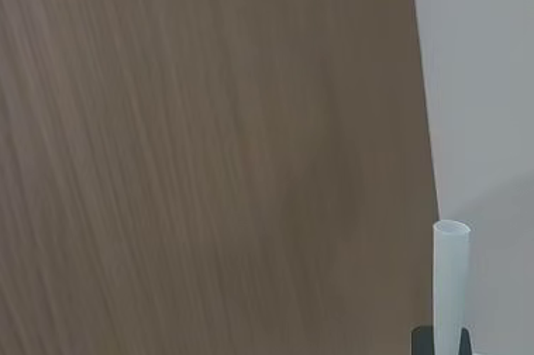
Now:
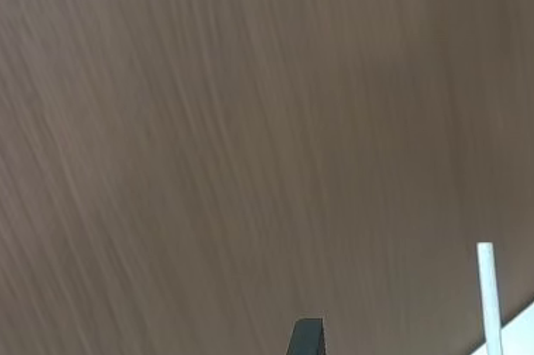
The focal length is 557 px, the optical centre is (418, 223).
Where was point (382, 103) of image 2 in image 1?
[236, 289]
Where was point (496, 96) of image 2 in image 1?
[343, 258]
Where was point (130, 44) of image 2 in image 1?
out of view
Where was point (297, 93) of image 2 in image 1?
[150, 300]
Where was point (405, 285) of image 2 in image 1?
out of view
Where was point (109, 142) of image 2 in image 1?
out of view
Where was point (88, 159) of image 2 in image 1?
out of view
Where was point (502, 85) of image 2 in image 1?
[347, 246]
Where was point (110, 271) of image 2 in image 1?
out of view
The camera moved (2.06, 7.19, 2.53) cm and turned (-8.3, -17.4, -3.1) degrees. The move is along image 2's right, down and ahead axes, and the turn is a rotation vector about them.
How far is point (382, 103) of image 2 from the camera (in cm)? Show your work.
Same point in image 1: (236, 289)
Lens distortion: small
Corrected for the turn = (236, 289) rotated by (8.3, 17.4, 3.1) degrees = (411, 201)
Parallax in y = 201 - 103 = 98 px
Pixels from centre = 201 - 223 = -22 px
Depth = (focal length · move down - pixels from centre · move ahead) / parallax = (557 · 7.19 - (-22) · 2.53) / 98 = (4004.83 - (-55.66)) / 98 = 4060.49 / 98 = 41.4 cm
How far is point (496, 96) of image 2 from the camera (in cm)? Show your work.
Same point in image 1: (343, 258)
Lens distortion: small
Corrected for the turn = (343, 258) rotated by (8.3, 17.4, 3.1) degrees = (514, 177)
Parallax in y = 177 - 96 = 81 px
Pixels from centre = 177 - 223 = -46 px
Depth = (focal length · move down - pixels from centre · move ahead) / parallax = (557 · 7.19 - (-46) · 2.53) / 81 = (4004.83 - (-116.38)) / 81 = 4121.21 / 81 = 50.9 cm
